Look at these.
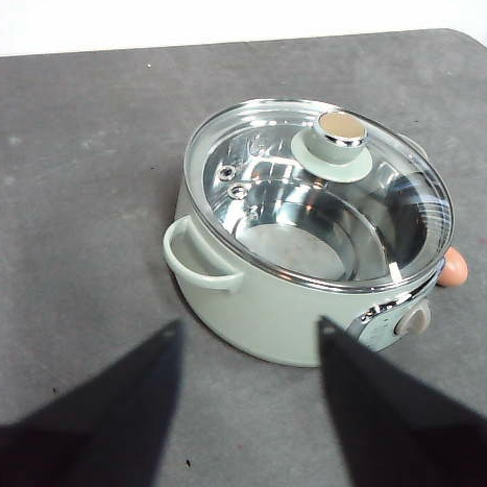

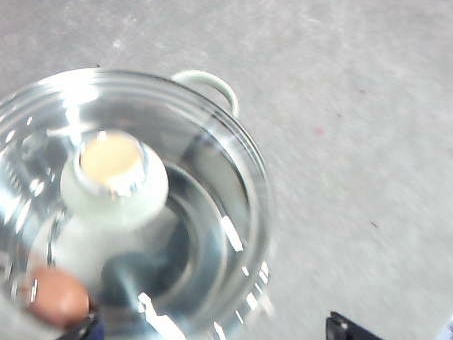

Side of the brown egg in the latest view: left.
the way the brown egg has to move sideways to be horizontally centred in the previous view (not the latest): left.
